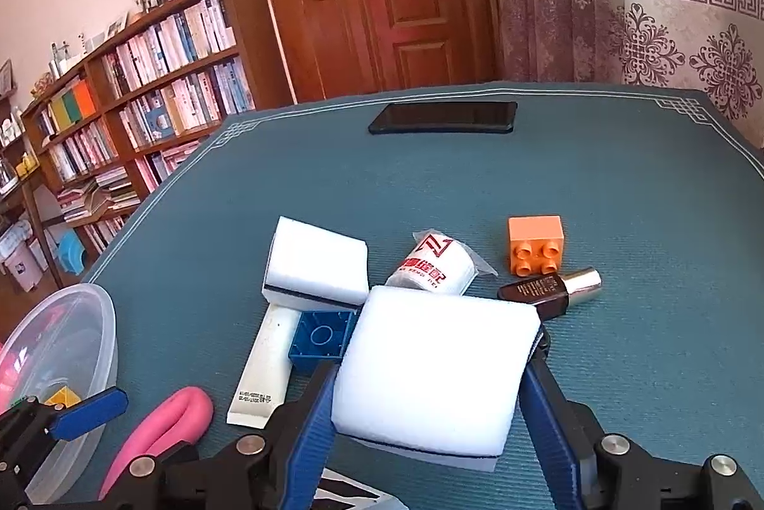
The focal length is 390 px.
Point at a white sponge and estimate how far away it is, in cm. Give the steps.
Location: (433, 366)
Edges: (345, 354), (518, 385)
Size in pixels = sqrt((518 - 345)**2 + (385 - 354)**2) = 176 px
Physical size ~ 5.0 cm
Depth = focal length * physical size / size in pixels = 390 * 5.0 / 176 = 11.1 cm
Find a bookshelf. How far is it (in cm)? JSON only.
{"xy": [151, 115], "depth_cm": 118.7}
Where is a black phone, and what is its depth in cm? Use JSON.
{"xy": [401, 118], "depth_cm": 43.1}
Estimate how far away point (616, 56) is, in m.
0.61
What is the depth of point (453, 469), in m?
0.16
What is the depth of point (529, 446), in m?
0.16
